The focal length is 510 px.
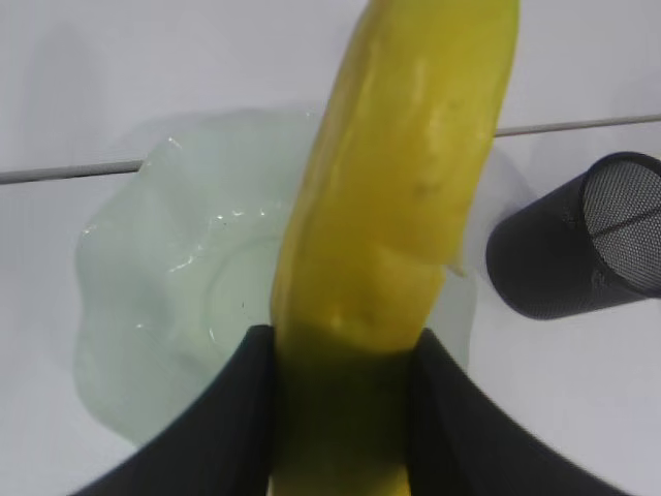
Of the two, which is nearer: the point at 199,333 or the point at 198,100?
the point at 199,333

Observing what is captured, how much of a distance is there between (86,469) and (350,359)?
0.796 feet

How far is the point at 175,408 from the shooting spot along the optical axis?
29.0 cm

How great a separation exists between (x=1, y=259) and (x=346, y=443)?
0.893 ft

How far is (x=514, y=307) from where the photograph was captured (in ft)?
1.16

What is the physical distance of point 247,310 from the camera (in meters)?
0.31

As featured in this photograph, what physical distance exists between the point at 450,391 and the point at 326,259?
0.104 ft

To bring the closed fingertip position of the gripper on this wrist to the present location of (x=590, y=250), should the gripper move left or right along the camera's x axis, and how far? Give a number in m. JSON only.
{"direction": "right", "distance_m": 0.136}

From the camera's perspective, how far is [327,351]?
0.10m

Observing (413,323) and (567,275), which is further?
(567,275)

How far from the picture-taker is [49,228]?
303 millimetres

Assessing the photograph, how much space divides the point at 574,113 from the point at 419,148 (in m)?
0.38

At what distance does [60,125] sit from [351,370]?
299 mm

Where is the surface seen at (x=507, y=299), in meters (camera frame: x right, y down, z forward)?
(0.122, 0.047, 0.352)

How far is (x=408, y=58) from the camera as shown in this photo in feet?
0.30

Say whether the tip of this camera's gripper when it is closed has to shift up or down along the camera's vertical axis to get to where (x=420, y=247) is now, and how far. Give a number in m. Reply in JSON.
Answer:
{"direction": "up", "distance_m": 0.029}

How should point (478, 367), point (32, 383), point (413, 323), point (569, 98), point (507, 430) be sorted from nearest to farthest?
point (507, 430) < point (413, 323) < point (32, 383) < point (478, 367) < point (569, 98)

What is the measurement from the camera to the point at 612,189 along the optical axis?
0.30 m

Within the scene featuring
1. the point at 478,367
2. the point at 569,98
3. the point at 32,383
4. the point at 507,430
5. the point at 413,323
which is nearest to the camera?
the point at 507,430

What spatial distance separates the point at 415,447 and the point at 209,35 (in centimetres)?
33.9

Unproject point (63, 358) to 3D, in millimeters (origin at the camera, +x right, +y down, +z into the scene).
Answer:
(-149, 71, 286)

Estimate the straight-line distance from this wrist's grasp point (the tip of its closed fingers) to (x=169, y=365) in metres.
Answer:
0.20

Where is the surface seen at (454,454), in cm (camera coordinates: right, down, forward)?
(1.7, 3.0, 7.0)

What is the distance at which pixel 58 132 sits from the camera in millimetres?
321

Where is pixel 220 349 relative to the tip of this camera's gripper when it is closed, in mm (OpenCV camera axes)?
(-67, 38, 179)

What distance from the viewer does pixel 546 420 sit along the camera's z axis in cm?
33.5

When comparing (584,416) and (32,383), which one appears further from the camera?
(584,416)
